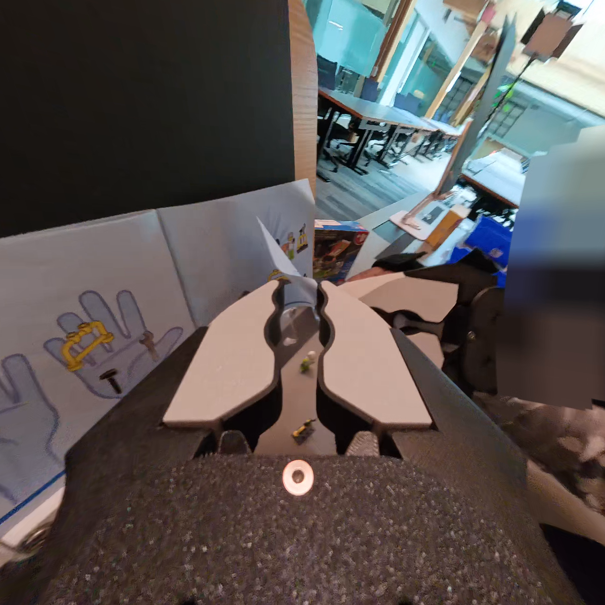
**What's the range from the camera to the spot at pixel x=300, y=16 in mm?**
174 mm.

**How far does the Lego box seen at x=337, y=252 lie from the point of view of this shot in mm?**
490 mm.

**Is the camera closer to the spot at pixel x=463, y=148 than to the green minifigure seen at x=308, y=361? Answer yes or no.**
No.

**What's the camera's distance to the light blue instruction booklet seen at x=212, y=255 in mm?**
152 mm.

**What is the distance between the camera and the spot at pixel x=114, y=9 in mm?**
92 mm.

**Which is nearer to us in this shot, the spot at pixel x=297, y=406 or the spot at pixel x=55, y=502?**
The spot at pixel x=55, y=502.

